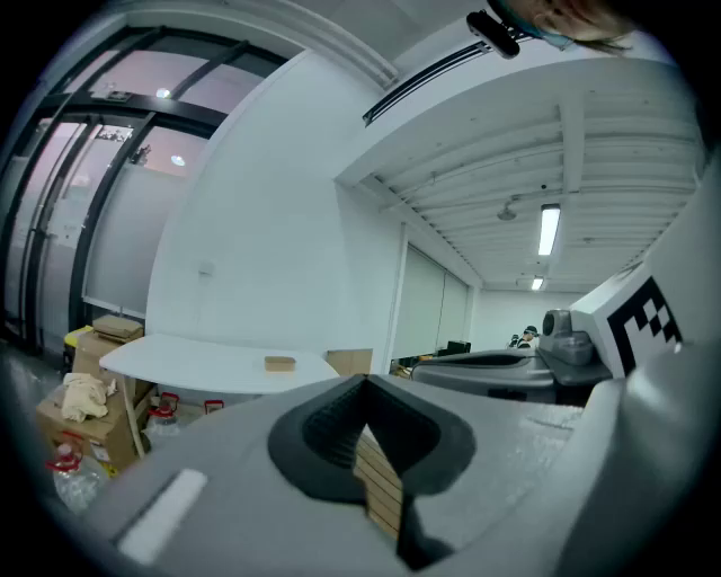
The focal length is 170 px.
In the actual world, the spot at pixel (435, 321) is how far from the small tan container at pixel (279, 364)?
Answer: approximately 285.4 cm
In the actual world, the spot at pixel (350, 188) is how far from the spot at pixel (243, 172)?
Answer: approximately 97.4 cm
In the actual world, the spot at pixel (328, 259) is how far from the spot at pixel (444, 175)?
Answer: approximately 136.7 cm
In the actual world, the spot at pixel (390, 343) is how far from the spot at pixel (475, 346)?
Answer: approximately 352.7 cm
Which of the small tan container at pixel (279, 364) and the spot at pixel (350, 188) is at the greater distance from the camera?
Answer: the spot at pixel (350, 188)
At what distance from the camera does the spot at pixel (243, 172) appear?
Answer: approximately 94.8 cm
